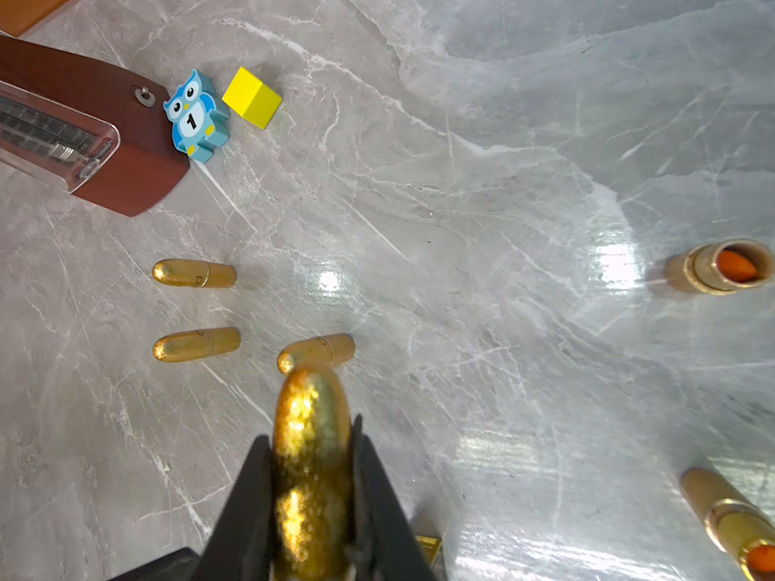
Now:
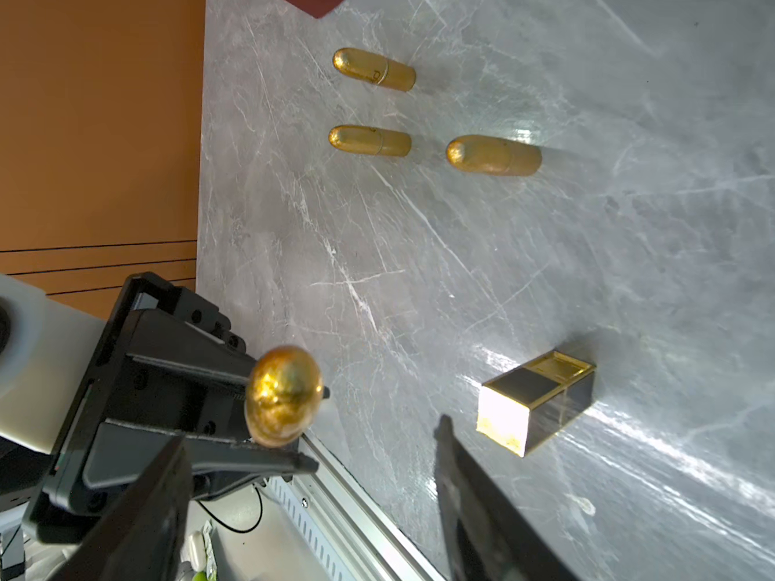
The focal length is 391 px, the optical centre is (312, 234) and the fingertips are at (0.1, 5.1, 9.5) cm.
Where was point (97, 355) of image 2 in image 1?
out of view
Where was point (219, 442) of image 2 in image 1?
out of view
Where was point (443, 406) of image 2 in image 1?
out of view
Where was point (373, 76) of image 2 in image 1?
[195, 282]
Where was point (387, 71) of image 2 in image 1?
[208, 274]
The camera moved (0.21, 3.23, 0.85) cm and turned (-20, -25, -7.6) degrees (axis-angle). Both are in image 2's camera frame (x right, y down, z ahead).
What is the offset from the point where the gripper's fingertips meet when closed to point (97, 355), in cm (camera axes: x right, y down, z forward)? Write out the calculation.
Same point in image 1: out of view, so can't triangulate
Depth ≈ 16.8 cm
Right of the camera ≈ -9.3 cm
Down from the camera ≈ 4.9 cm
From the fingertips = (right, down, depth) - fingertips = (-9.3, 4.9, 16.8) - (0.1, 5.1, 9.5) = (-9.4, -0.2, 7.3) cm
Between the fingers? no
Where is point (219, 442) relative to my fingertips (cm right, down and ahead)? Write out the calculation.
Same point in image 1: out of view, so can't triangulate
Depth ≈ 13.6 cm
Right of the camera ≈ -3.2 cm
Down from the camera ≈ 6.8 cm
From the fingertips = (right, down, depth) - fingertips = (-3.2, 6.8, 13.6) - (0.1, 5.1, 9.5) = (-3.3, 1.7, 4.1) cm
Between the fingers? no
